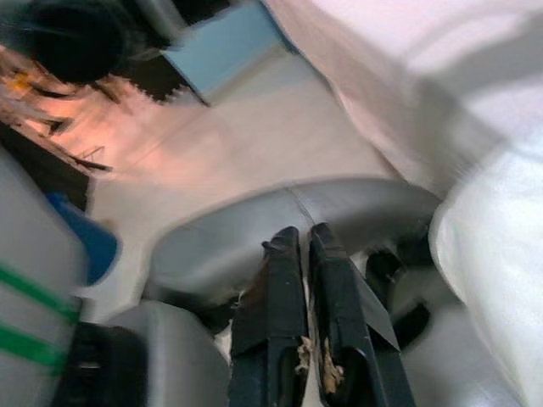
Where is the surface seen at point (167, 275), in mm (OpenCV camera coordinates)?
(-96, 69, 317)

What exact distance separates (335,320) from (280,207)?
11.05 inches

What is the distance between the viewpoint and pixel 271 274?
0.075 m

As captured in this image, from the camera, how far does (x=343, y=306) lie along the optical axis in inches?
2.68

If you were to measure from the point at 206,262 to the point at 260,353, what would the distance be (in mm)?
266

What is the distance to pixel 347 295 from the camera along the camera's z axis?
7.1 centimetres

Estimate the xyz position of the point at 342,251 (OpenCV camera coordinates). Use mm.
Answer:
(17, 13, 84)

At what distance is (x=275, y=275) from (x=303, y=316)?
0.039ft

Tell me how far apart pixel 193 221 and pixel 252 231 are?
0.221 ft

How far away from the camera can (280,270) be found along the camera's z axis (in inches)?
3.01

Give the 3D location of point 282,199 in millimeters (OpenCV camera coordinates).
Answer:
(12, 0, 352)

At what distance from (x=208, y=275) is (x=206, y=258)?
0.055 ft

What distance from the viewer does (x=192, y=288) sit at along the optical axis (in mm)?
314

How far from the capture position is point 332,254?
81 millimetres

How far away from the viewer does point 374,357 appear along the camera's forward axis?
0.061 meters

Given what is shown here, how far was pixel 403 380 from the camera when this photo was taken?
0.206ft

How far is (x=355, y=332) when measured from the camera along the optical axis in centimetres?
6.4
